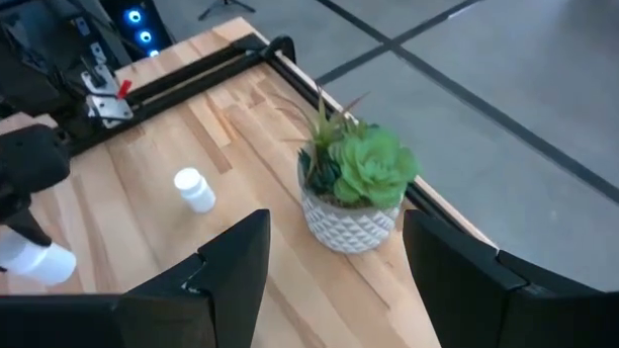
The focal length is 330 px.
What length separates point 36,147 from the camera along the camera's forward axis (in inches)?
11.42

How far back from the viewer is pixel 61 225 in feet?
1.70

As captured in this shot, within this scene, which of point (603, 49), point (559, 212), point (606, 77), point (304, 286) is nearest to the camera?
point (304, 286)

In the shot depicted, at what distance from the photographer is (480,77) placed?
1.84m

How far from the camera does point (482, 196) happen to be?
142.1 cm

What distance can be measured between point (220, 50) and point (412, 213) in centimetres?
69.8

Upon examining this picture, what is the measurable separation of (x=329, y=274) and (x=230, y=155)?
0.871 feet

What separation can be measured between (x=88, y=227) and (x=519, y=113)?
1.87 m

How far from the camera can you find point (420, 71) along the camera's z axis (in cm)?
190.8

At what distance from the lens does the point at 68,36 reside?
1.78 meters

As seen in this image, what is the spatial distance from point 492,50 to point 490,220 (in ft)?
3.84

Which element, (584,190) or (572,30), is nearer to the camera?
(584,190)

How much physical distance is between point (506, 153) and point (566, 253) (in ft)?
1.64

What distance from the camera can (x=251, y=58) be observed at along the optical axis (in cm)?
68.8

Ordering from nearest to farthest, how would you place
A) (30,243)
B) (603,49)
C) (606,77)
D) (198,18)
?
(30,243) < (606,77) < (603,49) < (198,18)

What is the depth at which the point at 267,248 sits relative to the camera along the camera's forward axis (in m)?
0.10

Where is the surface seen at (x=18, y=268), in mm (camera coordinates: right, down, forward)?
(-289, 94, 329)

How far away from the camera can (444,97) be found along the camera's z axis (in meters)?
1.78

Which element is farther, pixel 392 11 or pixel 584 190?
pixel 392 11

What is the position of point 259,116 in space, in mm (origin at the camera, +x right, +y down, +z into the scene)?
(-93, -106, 615)

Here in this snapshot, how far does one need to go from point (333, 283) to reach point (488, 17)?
236.9cm

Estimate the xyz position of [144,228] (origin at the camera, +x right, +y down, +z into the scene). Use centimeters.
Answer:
(-25.2, 8.3, 50.5)
